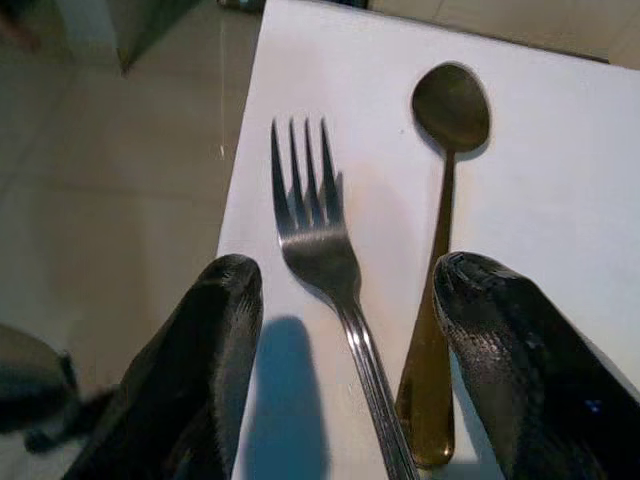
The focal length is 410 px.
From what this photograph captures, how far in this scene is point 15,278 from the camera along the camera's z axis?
2.851 feet

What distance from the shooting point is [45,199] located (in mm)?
967

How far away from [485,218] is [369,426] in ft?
0.312

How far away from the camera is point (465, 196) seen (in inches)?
6.58

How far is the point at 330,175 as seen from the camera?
15.9 cm

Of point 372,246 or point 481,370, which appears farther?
point 372,246

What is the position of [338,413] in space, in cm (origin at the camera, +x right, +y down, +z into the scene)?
(0.5, 4.9, 11.2)

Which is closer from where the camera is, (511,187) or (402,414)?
(402,414)

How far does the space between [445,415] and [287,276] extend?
0.205 ft

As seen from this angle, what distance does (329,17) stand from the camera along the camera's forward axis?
9.08 inches

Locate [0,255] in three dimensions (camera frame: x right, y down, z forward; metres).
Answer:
(-0.702, 0.042, 0.887)

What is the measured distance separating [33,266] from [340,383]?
3.273 ft

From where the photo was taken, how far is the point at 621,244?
0.171m

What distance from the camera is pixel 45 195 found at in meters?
0.972

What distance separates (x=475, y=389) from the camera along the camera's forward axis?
8.6 centimetres

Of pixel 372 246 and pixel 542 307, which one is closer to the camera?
pixel 542 307

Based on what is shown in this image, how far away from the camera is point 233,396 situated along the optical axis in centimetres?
7.4

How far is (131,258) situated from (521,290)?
38.19 inches

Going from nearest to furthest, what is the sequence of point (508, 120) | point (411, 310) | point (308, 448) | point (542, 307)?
point (542, 307) → point (308, 448) → point (411, 310) → point (508, 120)

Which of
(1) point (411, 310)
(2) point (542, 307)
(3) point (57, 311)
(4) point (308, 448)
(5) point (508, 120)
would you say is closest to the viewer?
(2) point (542, 307)

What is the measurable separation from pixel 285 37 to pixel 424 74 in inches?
2.98

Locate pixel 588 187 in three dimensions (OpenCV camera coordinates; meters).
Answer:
(0.125, -0.023, 0.188)
